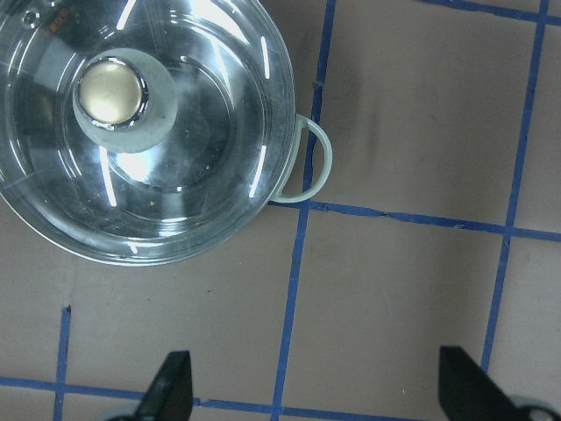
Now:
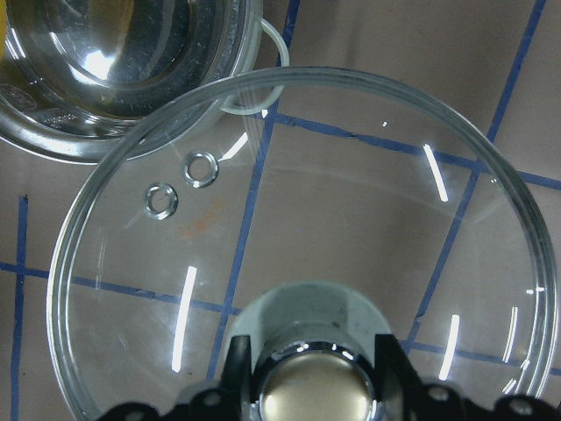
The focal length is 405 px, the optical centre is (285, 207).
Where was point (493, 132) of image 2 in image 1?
[515, 198]
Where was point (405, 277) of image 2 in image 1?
hidden
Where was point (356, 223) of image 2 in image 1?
[399, 299]
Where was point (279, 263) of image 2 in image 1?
[327, 351]
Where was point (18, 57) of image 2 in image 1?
[76, 173]
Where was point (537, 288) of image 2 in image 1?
out of view
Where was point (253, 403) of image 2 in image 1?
moved
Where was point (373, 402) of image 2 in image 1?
moved
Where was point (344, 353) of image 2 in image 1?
moved
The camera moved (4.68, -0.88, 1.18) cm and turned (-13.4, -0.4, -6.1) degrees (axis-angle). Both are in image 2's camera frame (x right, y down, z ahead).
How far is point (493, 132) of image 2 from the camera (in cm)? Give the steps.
In image 1: (515, 198)
Lens distortion: small
Without the rotation = (515, 198) rotated by (13.4, 0.4, 6.1) degrees = (530, 127)
Parallax in x = 530 - 493 = 37 px
Pixels from centre = 530 - 285 = 245 px
Depth = (focal length · move right - pixels from centre · move ahead) / parallax = (405 · 4.68 - 245 · 1.18) / 37 = (1895.4 - 289.1) / 37 = 1606.3 / 37 = 43.4 cm
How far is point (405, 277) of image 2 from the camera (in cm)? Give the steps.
In image 1: hidden, so can't triangulate
Estimated depth ≈ 48.9 cm
